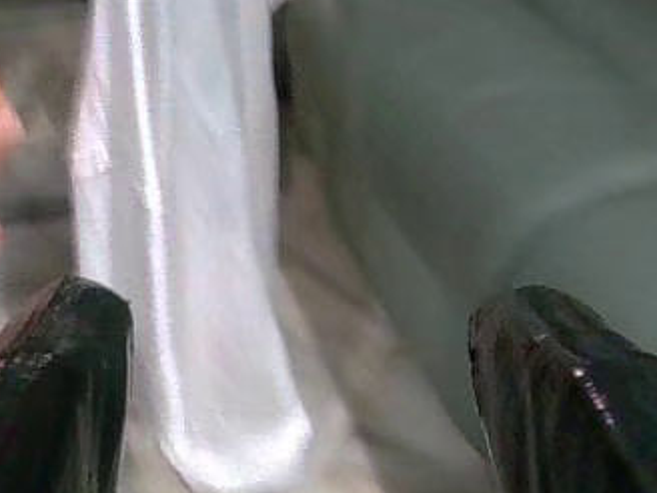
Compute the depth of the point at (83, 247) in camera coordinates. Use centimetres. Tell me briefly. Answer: 65 centimetres from the camera.
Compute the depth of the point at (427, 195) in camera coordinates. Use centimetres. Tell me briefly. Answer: 81 centimetres from the camera.
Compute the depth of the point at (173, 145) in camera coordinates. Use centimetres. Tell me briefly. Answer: 58 centimetres from the camera.
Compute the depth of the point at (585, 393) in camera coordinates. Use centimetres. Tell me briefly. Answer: 7 centimetres from the camera.
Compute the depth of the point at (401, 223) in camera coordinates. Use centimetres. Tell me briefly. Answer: 86 centimetres from the camera.
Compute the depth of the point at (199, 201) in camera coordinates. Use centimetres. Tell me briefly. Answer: 63 centimetres from the camera.
